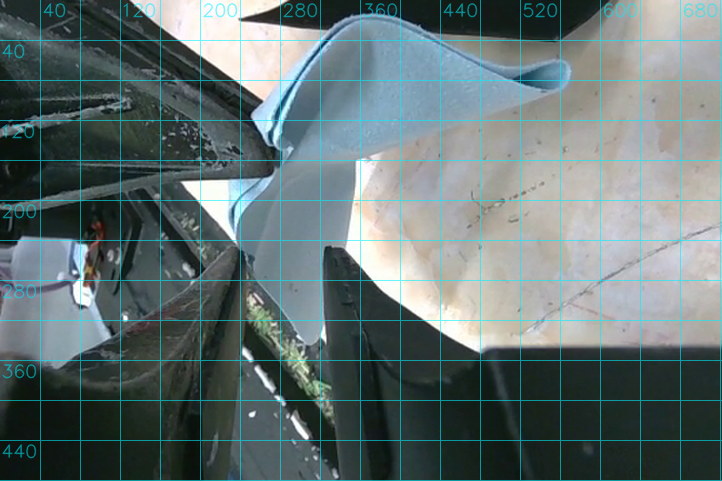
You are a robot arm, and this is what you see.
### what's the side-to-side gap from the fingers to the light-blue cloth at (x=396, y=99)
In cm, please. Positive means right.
+2

